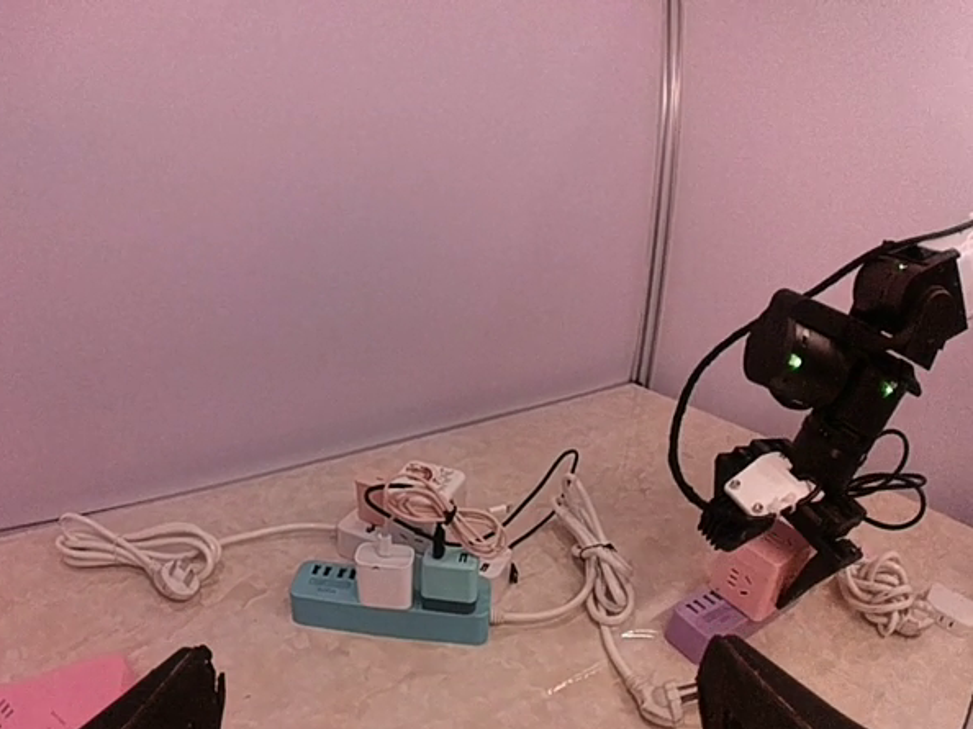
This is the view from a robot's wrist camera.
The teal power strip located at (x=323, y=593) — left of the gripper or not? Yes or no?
Yes.
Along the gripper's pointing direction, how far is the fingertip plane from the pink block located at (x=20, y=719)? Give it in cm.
7.7
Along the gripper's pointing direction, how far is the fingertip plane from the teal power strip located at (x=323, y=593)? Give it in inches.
9.9
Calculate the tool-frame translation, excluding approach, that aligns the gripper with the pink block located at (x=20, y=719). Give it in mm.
left: 275 / down: 212
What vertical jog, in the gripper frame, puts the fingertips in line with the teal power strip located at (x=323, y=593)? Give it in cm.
down: 23.9
